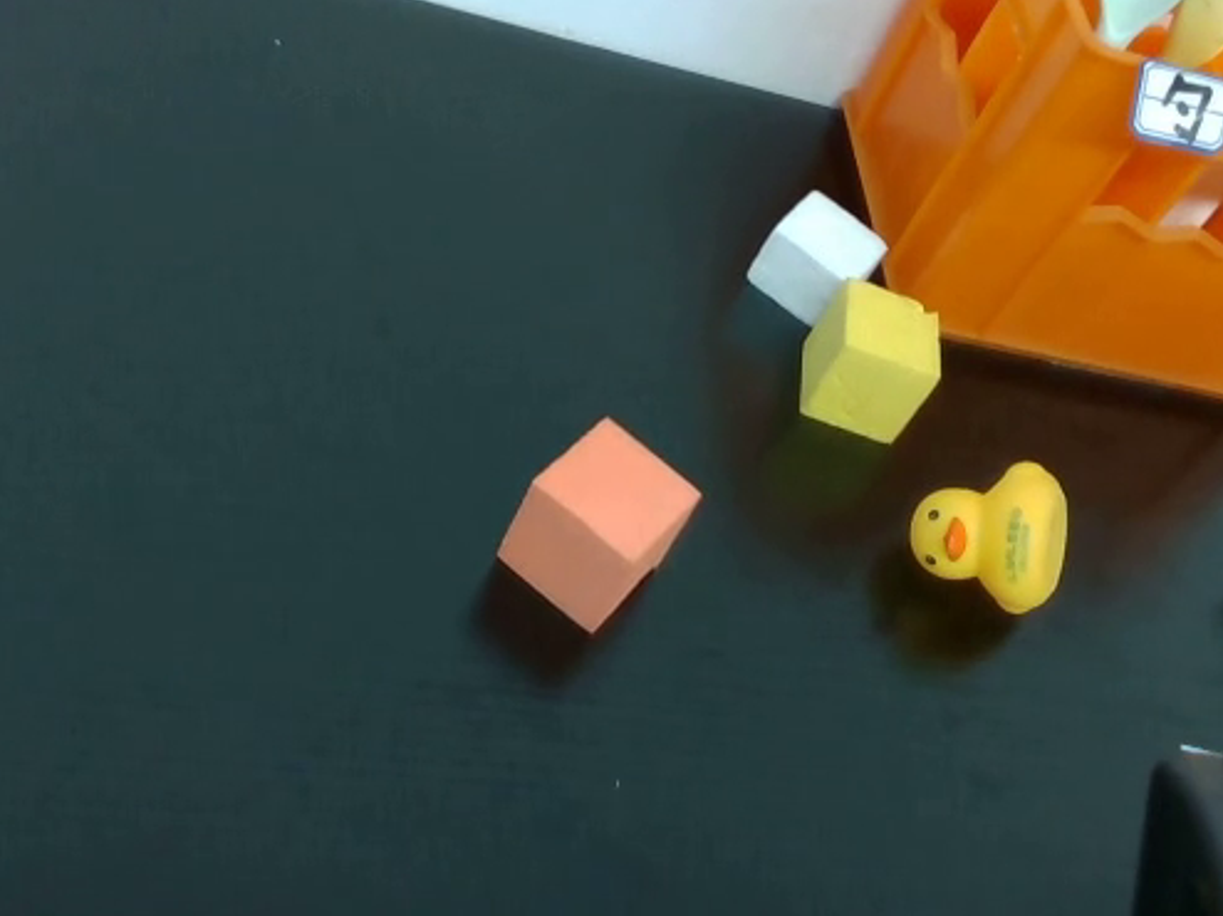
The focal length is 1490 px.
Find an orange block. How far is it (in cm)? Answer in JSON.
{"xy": [602, 513], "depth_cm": 41.4}
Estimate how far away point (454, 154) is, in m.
0.55
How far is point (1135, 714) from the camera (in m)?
0.51
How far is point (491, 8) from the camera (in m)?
0.61
